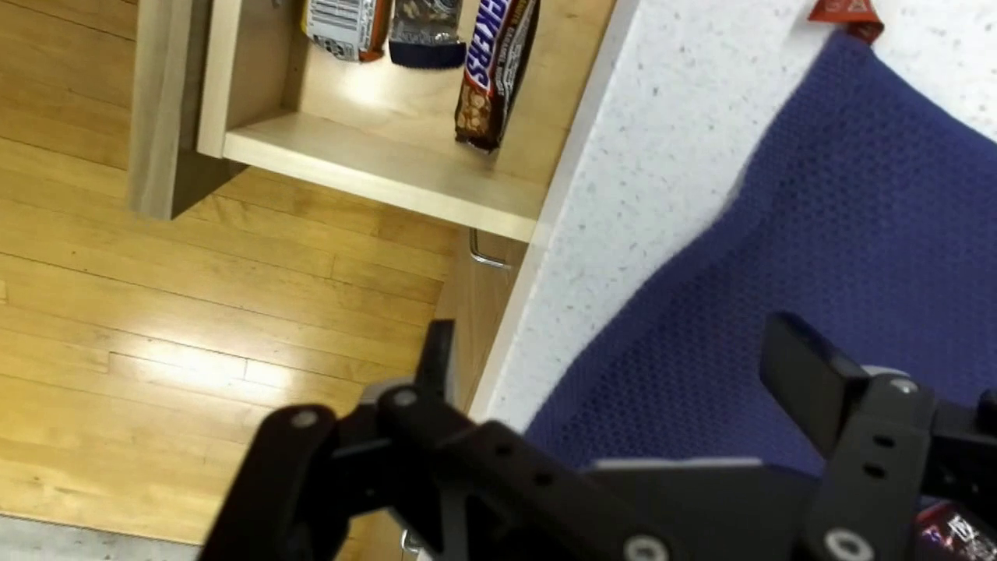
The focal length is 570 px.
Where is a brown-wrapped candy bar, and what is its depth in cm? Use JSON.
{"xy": [500, 44], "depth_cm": 31.3}
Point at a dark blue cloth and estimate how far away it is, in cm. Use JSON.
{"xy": [850, 242], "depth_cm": 23.7}
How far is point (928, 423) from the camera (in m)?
0.100
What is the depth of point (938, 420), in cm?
10.7
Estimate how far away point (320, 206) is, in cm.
110.2
